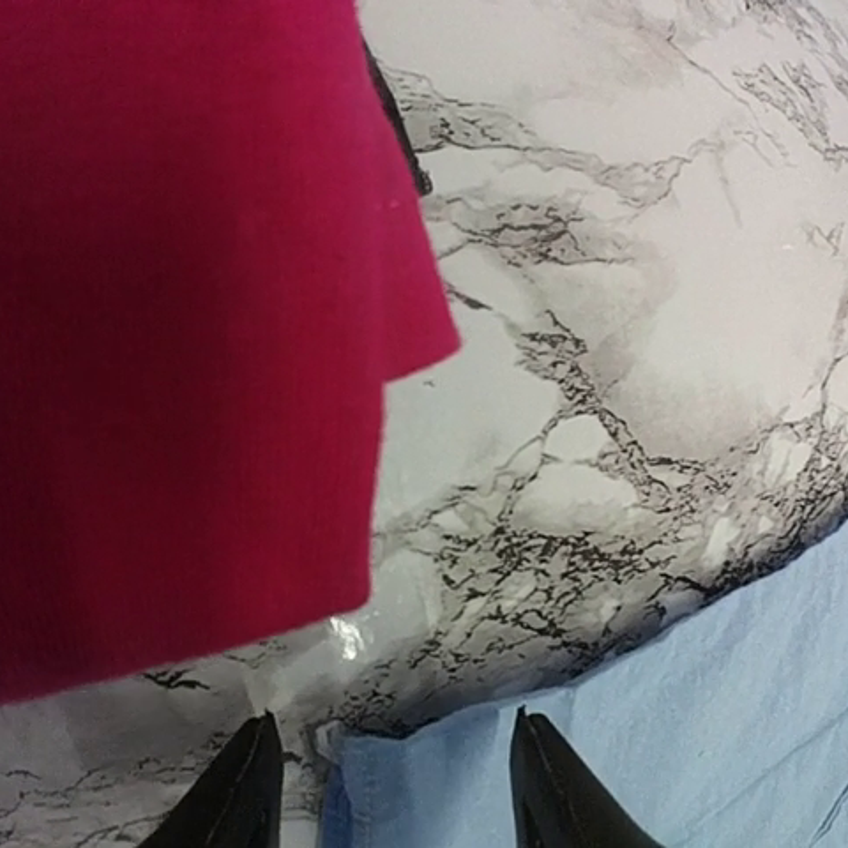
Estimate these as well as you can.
Query: Tell the distance of the fingers tips to the cloth near (781, 716). Use inches.
Result: 6.6 in.
Query: What's the range from the camera to the fabric near (126, 283) (inches)?
Result: 1.3 in.
Query: If I want the fingers aimed exactly at the fabric near (126, 283), how do I shift them without going forward (inches)?
Result: Left by 0.7 in; up by 3.2 in.
